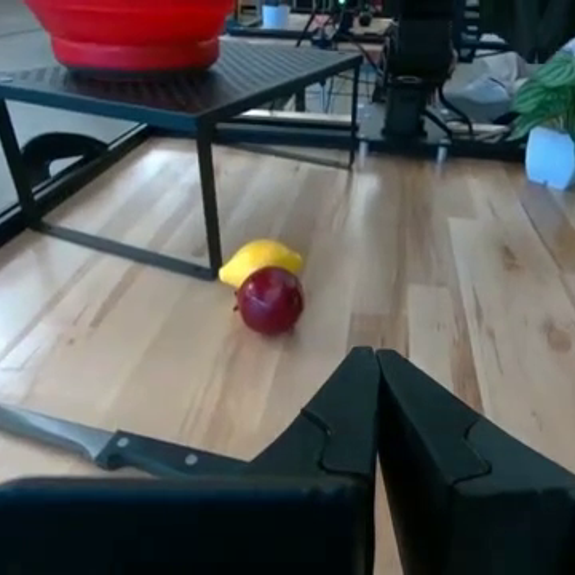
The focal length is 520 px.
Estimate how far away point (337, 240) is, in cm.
51.0
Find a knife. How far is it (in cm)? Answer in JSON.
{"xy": [114, 449], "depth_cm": 27.0}
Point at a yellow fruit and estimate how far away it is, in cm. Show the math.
Position in the image: (264, 253)
Edges: (219, 270), (295, 252)
Apparent size = sqrt((295 - 219)^2 + (270 - 252)^2) = 78 px
Real size ≈ 6.2 cm
Depth = focal length * real size / apparent size = 520 * 6.2 / 78 = 41.3 cm
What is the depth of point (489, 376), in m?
0.345
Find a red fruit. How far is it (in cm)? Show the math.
Position in the image: (270, 296)
Edges: (269, 267), (269, 334)
Apparent size = 334 - 267 = 67 px
Real size ≈ 4.7 cm
Depth = focal length * real size / apparent size = 520 * 4.7 / 67 = 36.5 cm
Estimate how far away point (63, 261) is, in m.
0.454
